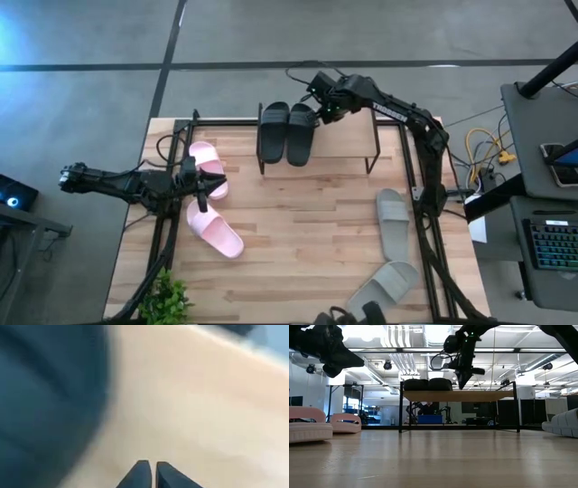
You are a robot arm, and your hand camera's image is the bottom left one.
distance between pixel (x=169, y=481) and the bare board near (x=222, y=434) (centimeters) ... 6.5
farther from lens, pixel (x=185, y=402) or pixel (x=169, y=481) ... pixel (x=185, y=402)
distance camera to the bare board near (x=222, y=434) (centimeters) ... 14.4
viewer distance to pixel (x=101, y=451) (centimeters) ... 14.2
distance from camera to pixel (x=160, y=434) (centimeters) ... 14.3
